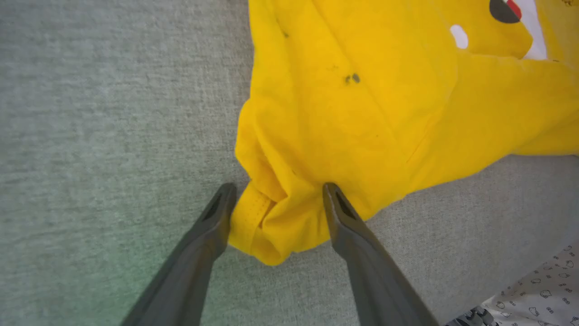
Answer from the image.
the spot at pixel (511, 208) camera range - 169 millimetres
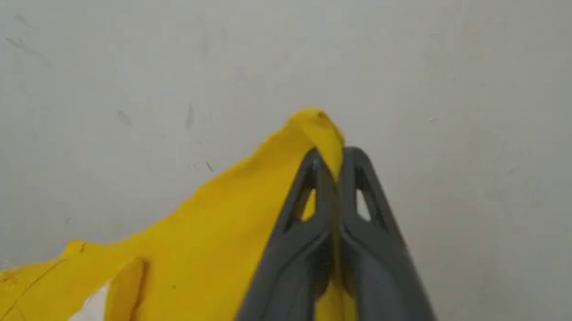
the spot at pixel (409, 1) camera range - 355 millimetres
